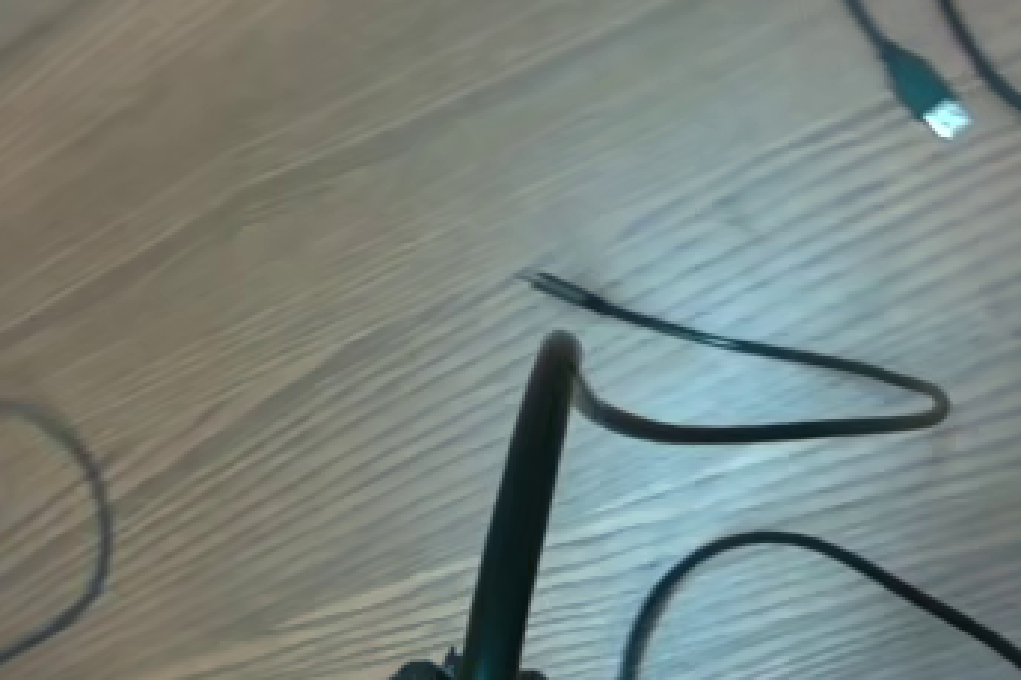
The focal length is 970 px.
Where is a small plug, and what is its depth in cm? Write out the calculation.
Location: (924, 90)
Edges: (883, 45), (959, 132)
Size in pixels = √((959 − 883)² + (132 − 45)²) = 116 px
True size ≈ 4.9 cm
Depth = focal length × true size ÷ size in pixels = 970 × 4.9 ÷ 116 = 41.0 cm
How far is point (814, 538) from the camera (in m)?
0.406
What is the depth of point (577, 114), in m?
0.454
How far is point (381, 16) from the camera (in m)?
0.492
